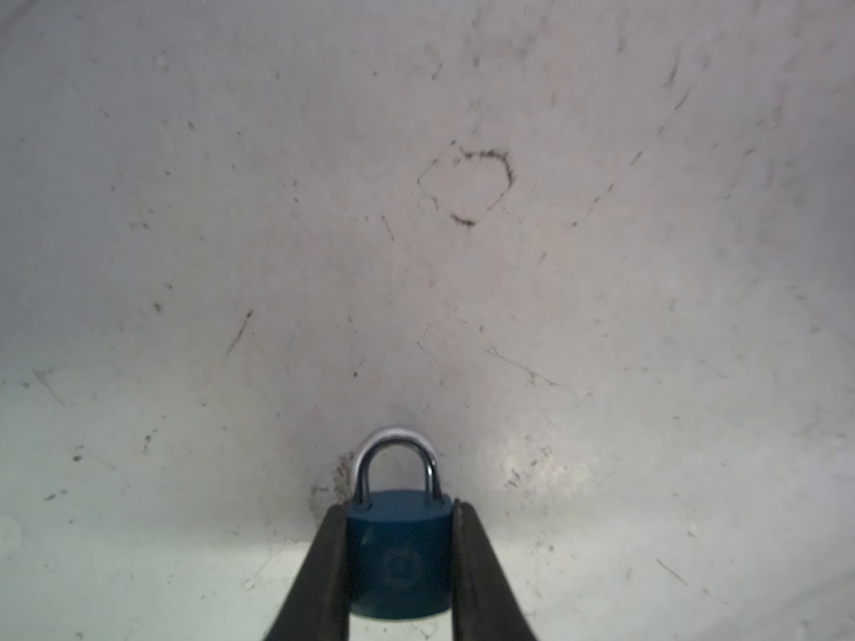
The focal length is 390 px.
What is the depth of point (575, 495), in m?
0.113
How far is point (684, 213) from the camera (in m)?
0.105
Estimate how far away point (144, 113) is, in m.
0.100
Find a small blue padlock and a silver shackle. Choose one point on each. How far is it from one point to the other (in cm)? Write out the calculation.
Small blue padlock: pixel (398, 523), depth: about 8.4 cm
Silver shackle: pixel (360, 482), depth: about 9.4 cm
Difference across the image: about 1.0 cm
Depth difference = 9.4 - 8.4 = 1.0 cm
Total distance = sqrt(difference across the image^2 + depth difference^2) = sqrt(1.0^2 + 1.0^2) = 1.4 cm
